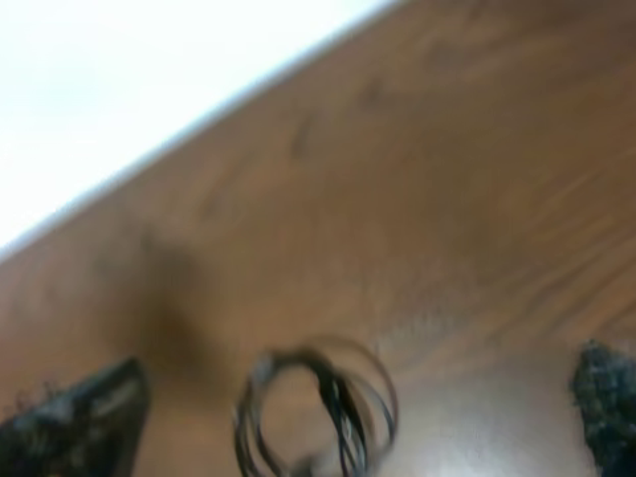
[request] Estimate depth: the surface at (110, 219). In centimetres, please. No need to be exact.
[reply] 59 centimetres
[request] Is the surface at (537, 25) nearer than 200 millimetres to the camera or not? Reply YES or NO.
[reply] NO
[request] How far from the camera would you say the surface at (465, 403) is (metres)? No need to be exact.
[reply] 0.36 metres
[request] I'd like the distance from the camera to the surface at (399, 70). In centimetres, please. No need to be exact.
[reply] 41 centimetres
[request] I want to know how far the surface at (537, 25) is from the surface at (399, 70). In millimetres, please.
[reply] 125 millimetres
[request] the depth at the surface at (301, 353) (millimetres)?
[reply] 439 millimetres
